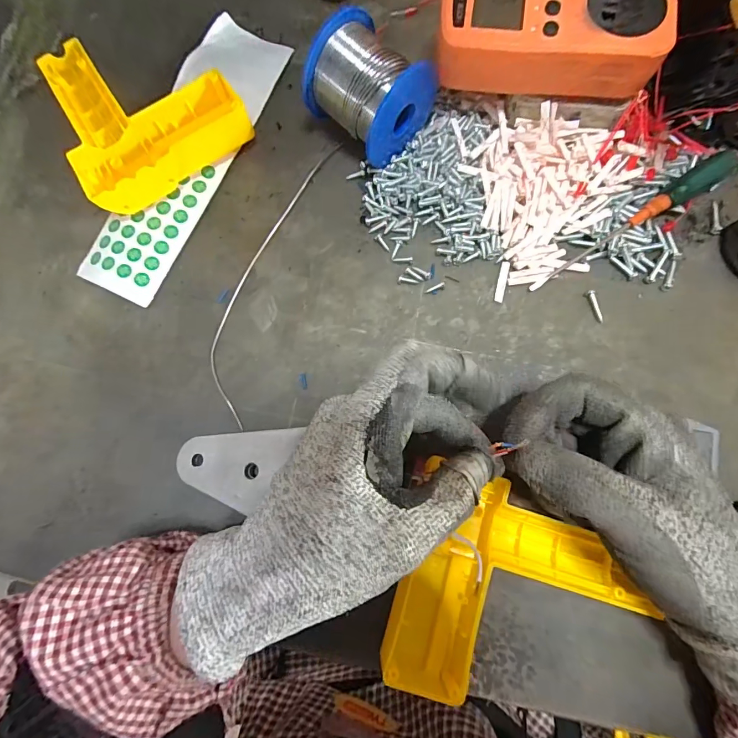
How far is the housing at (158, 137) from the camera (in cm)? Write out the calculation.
Edge pixels: (69, 38), (164, 198)
True size ≈ 13.0 cm
Apparent size = sqrt((164 - 69)^2 + (198 - 38)^2) = 186 px
Focal length ≈ 390 px
Depth = focal length * true size / apparent size = 390 * 13.0 / 186 = 27.3 cm
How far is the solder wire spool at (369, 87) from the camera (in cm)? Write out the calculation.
Edge pixels: (314, 36), (420, 129)
True size ≈ 9.2 cm
Apparent size = sqrt((420 - 314)^2 + (129 - 36)^2) = 141 px
Depth = focal length * true size / apparent size = 390 * 9.2 / 141 = 25.4 cm
